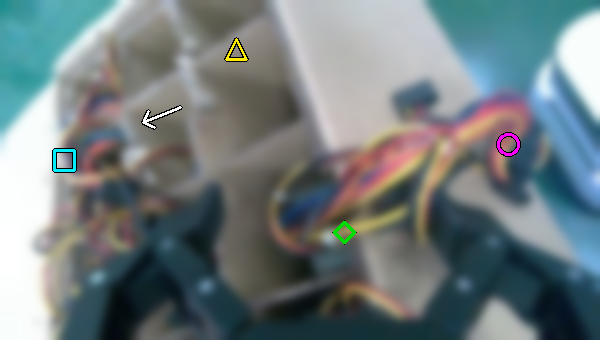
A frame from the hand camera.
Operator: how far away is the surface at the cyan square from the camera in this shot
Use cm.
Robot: 29 centimetres.
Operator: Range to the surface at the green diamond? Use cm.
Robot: 15 centimetres.
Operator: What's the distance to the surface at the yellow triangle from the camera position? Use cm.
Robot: 25 centimetres.
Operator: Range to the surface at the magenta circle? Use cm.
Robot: 17 centimetres.
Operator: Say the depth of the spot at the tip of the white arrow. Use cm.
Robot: 29 centimetres.
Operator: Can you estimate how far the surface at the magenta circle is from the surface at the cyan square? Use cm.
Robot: 36 centimetres.
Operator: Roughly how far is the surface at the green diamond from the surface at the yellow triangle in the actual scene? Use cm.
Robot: 18 centimetres.
